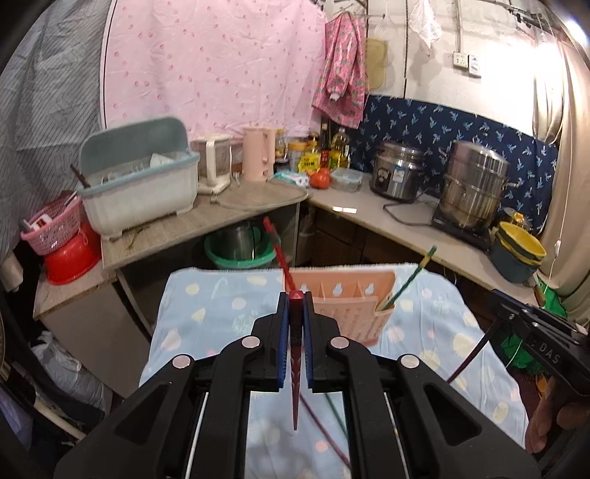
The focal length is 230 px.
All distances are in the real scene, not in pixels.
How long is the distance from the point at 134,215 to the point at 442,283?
0.89m

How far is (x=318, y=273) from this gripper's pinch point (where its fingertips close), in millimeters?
235

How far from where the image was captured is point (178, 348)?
352mm

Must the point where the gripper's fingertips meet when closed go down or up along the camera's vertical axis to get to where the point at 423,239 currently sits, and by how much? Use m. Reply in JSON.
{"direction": "up", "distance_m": 0.035}

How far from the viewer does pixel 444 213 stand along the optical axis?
78.7cm

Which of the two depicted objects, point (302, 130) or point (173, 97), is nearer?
point (173, 97)

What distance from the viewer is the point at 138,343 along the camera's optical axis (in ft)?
2.05

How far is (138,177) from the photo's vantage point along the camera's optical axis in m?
0.49

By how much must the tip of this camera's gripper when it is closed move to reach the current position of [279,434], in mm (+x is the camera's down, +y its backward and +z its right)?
(255, -114, -24)

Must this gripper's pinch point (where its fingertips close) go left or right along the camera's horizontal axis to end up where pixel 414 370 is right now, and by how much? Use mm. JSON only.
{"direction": "right", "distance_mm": 36}

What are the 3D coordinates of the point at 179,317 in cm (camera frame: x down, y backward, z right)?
(16.1, -40.2, -23.9)

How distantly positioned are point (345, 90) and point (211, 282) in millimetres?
1165

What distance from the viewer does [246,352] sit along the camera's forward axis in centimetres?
6.7

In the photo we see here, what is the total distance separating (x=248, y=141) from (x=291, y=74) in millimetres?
537

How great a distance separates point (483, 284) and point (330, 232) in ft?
2.36

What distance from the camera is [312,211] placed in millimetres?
1087

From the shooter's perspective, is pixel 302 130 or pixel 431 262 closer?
pixel 431 262

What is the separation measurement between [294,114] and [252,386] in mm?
1372

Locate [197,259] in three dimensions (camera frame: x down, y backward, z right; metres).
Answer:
(0.096, -1.007, -0.467)

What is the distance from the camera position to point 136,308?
582mm

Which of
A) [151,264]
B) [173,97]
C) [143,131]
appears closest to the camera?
[143,131]

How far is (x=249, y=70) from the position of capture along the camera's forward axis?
2.711 ft

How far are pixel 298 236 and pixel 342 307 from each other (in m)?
0.85

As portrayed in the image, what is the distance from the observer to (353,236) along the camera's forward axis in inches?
39.08

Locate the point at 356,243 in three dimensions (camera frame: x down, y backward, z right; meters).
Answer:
(0.018, -0.989, 0.270)

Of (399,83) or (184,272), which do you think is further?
(399,83)

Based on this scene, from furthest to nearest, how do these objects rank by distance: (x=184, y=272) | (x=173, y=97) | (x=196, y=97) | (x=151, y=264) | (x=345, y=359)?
(x=151, y=264)
(x=196, y=97)
(x=173, y=97)
(x=184, y=272)
(x=345, y=359)
